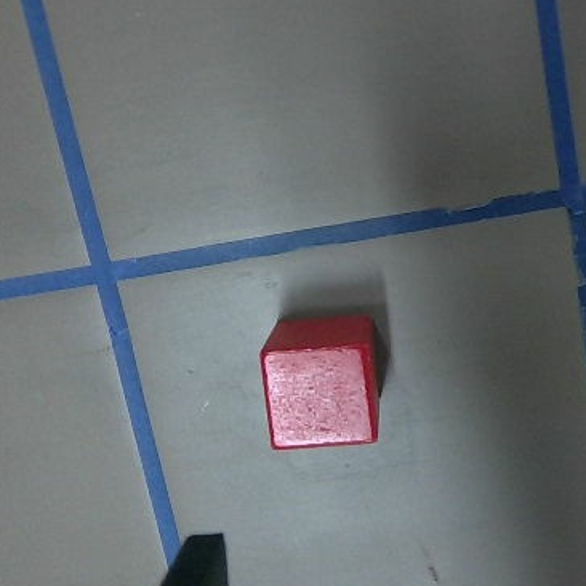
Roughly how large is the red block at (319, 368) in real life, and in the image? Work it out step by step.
True size ≈ 6.1 cm
Edge pixels: (316, 320), (324, 444)
Size in the image = √((324 − 316)² + (444 − 320)²) = 124 px
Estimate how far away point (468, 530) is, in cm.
40.3
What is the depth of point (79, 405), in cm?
38.7
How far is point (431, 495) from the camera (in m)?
0.399
